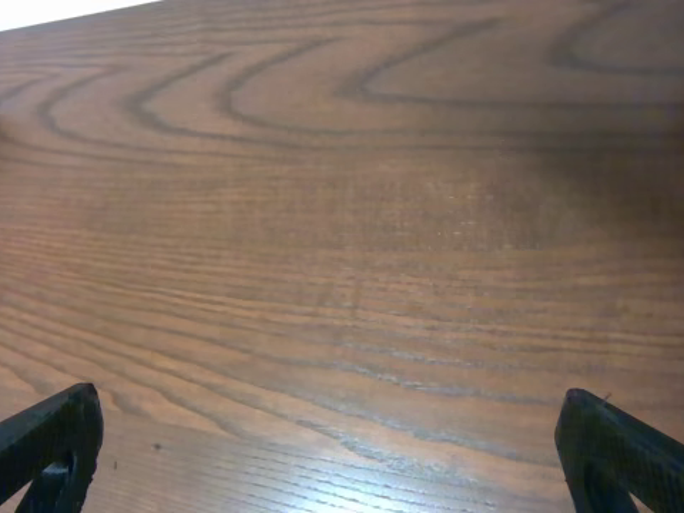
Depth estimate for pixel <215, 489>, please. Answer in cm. Close to 29.7 cm.
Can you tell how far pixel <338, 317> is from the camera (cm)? The depth is 29.5 cm.
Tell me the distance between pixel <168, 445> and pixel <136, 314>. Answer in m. approx 0.099 m
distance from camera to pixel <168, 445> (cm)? Approximately 31.4 cm.
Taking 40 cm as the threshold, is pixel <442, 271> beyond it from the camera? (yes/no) No.
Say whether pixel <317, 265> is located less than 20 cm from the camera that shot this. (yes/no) No.
